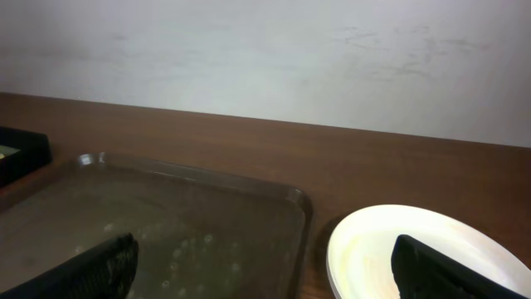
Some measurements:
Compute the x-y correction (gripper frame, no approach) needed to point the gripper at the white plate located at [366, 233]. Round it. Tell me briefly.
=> Shift 5 in right and 6 in down.
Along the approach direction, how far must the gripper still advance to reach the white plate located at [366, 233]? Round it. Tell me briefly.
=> About 7 in, forward only.
